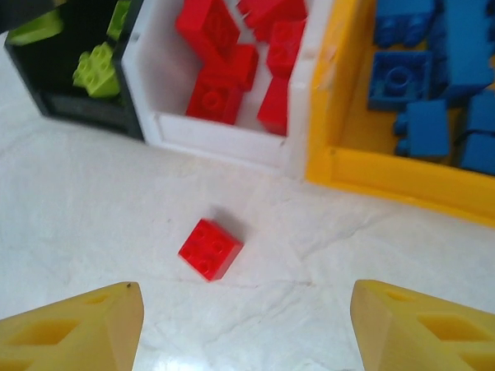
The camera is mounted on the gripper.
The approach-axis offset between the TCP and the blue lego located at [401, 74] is 135 millimeters.
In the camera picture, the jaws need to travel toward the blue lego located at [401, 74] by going up.
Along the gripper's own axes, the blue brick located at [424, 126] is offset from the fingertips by 98 millimeters to the right, 20 millimeters up and 101 millimeters forward.
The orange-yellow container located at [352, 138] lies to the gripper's right.
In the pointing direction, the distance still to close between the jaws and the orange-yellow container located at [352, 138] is 139 millimeters.
